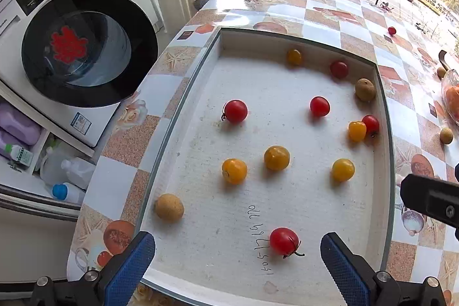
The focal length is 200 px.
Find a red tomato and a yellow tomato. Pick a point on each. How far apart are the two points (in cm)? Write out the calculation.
Red tomato: pixel (284, 241), depth ≈ 14.9 cm
Yellow tomato: pixel (234, 168), depth ≈ 16.7 cm
Offset in the image plane ≈ 7.0 cm
Depth offset = 16.7 − 14.9 = 1.8 cm
Total distance = √(offset in the image plane² + depth offset²) = √(7.0² + 1.8²) = 7.2 cm
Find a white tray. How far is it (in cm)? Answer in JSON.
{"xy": [206, 263], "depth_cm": 16.3}
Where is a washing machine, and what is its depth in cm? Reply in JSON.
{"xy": [82, 69], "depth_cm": 54.0}
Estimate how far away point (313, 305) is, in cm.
14.8
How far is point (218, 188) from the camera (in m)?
0.182
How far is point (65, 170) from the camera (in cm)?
57.7
